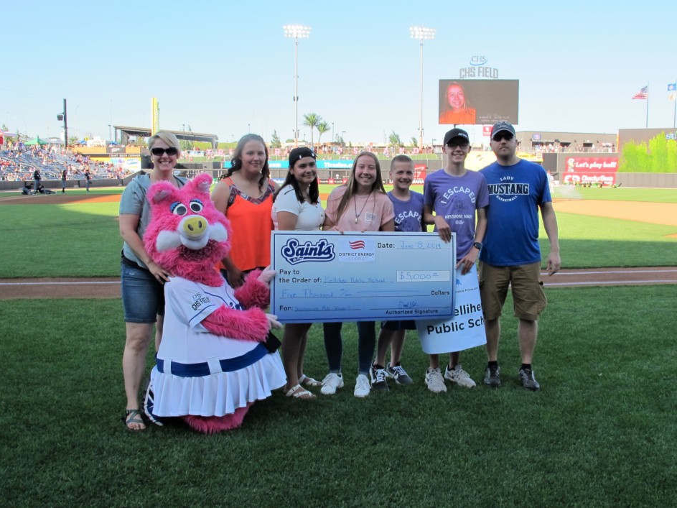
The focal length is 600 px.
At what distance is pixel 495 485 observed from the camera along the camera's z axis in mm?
3102

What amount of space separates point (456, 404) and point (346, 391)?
2.73 ft

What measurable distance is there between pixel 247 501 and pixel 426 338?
2.09m

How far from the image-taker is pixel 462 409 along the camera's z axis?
4.16 m

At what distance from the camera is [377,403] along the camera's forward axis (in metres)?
4.28

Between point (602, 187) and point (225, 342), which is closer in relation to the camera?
point (225, 342)

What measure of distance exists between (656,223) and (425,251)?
19.1 metres

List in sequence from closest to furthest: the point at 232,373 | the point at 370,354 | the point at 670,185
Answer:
1. the point at 232,373
2. the point at 370,354
3. the point at 670,185

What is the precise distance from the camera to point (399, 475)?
321 cm

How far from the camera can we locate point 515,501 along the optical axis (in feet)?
9.69

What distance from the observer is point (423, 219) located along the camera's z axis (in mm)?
4666

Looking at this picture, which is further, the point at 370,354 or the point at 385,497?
the point at 370,354

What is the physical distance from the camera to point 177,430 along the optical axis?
12.5 feet

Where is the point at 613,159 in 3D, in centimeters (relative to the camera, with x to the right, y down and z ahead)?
(2657, -909, 5789)

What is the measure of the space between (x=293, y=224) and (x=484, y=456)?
1947mm

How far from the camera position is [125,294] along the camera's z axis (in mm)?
3891

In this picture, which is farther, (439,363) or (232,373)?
(439,363)

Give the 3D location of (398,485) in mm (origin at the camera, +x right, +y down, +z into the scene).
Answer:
(307, 1190, 3095)

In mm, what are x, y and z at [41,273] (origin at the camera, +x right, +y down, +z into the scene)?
(-4956, 323, 10076)

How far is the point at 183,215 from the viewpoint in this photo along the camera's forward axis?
3.78 meters

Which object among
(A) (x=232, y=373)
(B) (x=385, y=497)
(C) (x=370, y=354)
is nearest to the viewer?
(B) (x=385, y=497)

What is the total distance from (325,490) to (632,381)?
2.92 metres

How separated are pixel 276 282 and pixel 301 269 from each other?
19 centimetres
